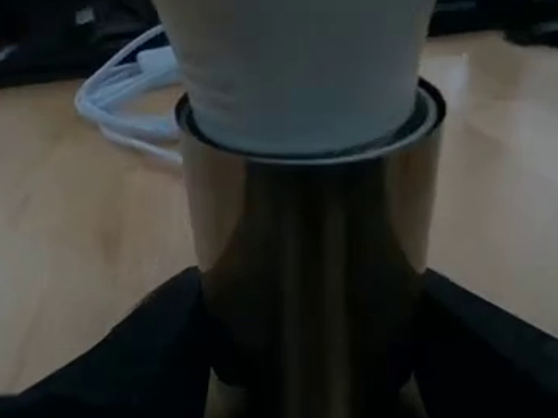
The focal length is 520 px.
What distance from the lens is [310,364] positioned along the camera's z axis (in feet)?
0.28

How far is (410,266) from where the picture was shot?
0.08 metres

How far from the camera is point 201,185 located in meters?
0.08

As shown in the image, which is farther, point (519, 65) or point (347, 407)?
point (519, 65)

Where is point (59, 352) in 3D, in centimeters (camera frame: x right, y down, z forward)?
(-6.3, 4.1, 14.5)

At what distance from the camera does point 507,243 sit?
6.84 inches

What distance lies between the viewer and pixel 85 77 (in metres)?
0.38

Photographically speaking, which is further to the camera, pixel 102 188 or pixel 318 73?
pixel 102 188

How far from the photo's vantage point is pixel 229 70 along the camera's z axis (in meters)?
0.06

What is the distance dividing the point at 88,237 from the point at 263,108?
15.2 centimetres

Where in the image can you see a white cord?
[124,91]

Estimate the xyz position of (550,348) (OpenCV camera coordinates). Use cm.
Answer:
(3.7, 1.9, 7.1)

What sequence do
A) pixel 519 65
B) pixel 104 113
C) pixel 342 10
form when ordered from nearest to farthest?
pixel 342 10 < pixel 104 113 < pixel 519 65

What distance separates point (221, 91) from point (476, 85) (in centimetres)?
27.6

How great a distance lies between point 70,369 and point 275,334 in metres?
0.03

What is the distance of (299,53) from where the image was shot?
0.195 feet

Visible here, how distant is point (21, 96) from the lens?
358 mm

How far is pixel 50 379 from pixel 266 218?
0.111 ft
